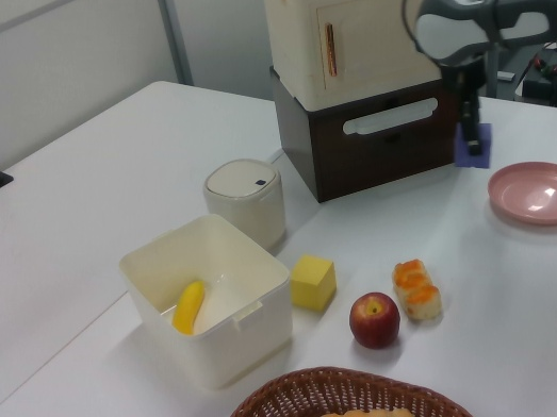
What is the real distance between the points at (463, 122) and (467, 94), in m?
0.047
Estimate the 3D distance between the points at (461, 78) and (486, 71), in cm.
4.7
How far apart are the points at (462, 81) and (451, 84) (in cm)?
2.2
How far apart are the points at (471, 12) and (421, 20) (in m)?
0.085
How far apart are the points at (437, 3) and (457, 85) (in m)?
0.211
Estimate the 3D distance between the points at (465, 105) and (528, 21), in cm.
30.5
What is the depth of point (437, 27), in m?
0.870
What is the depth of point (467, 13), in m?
0.832
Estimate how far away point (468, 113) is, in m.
1.051
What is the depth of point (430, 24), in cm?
87.6
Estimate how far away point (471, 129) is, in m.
1.068
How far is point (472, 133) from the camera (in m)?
1.085
